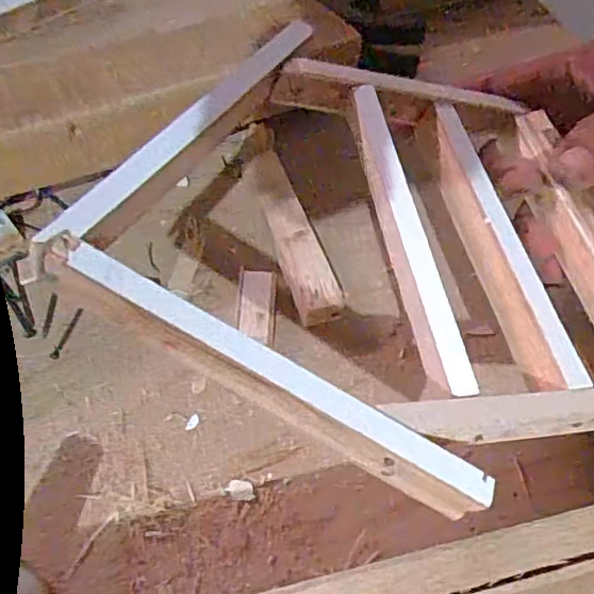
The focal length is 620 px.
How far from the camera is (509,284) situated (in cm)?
22.8

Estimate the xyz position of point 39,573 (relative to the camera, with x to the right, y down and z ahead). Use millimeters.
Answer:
(-99, 107, 239)

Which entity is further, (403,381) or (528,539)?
(403,381)

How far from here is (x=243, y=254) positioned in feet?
1.055

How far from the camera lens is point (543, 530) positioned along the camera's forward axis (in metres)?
0.201

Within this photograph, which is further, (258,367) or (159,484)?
(159,484)

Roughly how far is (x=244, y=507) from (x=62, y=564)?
0.074 meters

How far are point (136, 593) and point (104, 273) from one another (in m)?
0.140

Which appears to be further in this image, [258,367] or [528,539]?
[528,539]

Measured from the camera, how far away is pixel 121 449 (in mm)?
266

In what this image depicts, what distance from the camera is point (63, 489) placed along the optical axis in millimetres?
256

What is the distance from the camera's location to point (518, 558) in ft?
0.637

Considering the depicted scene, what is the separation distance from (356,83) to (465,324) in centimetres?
13.4

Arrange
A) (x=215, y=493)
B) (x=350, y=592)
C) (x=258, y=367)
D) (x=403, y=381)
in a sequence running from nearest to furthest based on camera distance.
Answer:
(x=258, y=367)
(x=350, y=592)
(x=215, y=493)
(x=403, y=381)

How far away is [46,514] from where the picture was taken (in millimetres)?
250

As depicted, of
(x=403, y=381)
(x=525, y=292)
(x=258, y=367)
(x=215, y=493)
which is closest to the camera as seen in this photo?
(x=258, y=367)

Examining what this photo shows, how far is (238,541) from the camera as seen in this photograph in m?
0.249

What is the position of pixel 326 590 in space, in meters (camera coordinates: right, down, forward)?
(0.009, 0.089, 0.188)

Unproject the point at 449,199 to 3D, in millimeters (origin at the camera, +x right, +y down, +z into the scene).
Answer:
(62, -40, 253)

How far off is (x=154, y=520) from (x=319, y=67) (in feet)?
0.635

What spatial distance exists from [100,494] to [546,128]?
24.6cm

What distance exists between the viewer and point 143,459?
0.264 m

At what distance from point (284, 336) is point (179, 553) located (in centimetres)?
10.5
